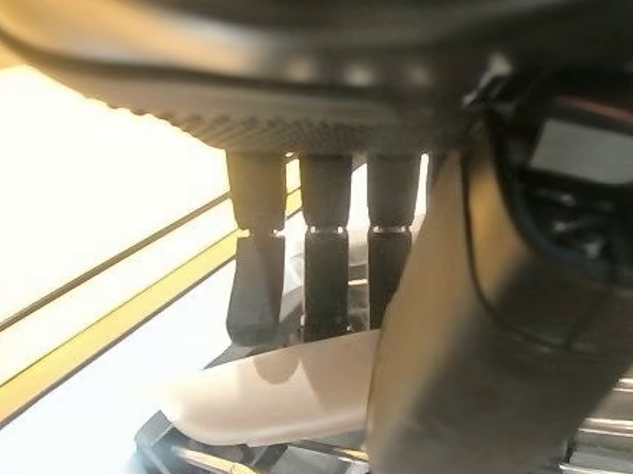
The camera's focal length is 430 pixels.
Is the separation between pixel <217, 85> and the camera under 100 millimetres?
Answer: Yes
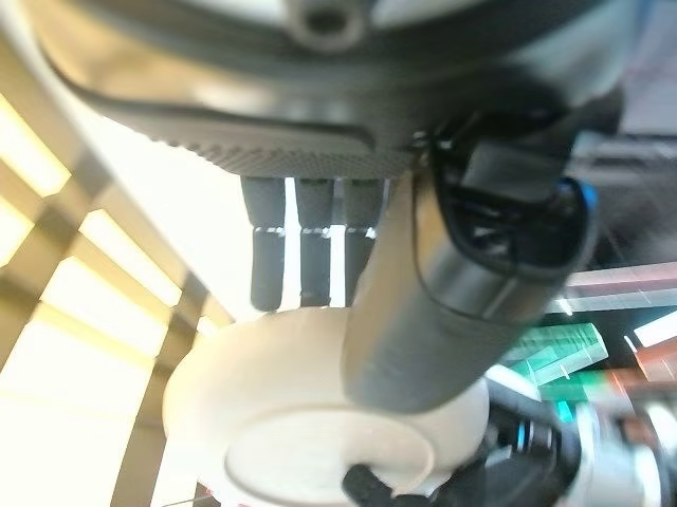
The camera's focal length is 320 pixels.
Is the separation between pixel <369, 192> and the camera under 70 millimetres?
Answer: No
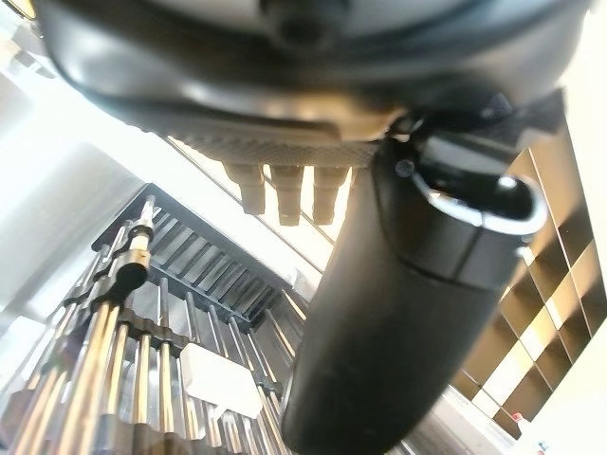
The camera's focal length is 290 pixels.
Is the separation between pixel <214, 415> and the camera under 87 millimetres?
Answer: No
